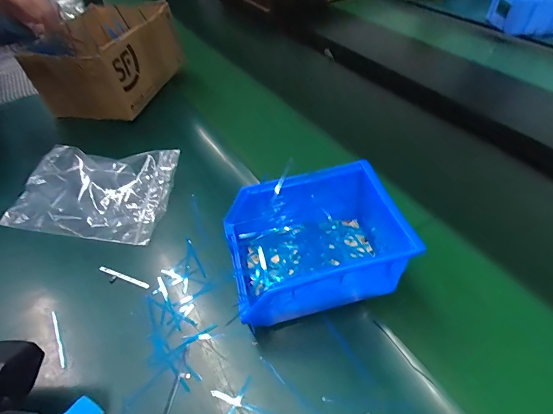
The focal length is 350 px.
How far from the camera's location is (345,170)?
1.041 ft

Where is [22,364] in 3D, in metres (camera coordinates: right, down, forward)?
(-0.172, 0.107, 0.236)

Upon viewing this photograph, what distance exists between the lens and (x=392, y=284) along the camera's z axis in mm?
289

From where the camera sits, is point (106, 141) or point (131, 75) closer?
point (131, 75)

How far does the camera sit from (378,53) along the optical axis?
2.912ft

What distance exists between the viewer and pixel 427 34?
0.858 m

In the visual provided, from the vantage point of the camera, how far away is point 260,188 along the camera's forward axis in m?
0.312

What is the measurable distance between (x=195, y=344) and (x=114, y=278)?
113 millimetres

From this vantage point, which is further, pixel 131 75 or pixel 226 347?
pixel 131 75

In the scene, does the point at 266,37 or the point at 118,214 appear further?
the point at 266,37

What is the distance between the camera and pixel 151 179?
0.403m

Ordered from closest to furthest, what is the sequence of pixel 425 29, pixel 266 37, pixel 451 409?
pixel 451 409
pixel 425 29
pixel 266 37

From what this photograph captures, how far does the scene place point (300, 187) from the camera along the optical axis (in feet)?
1.044

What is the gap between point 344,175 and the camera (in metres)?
0.319

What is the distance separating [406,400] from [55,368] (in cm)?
27.5

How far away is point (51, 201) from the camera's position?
0.414 m

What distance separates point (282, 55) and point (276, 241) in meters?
0.884

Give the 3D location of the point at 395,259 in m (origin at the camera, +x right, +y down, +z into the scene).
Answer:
(0.085, 0.038, 0.250)

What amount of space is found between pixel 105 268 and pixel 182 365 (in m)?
0.136

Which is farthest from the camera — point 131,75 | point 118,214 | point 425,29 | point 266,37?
point 266,37

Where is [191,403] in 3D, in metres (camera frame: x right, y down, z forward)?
(-0.063, 0.147, 0.260)

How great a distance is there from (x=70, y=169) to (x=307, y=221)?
12.47 inches

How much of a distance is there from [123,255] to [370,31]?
818mm
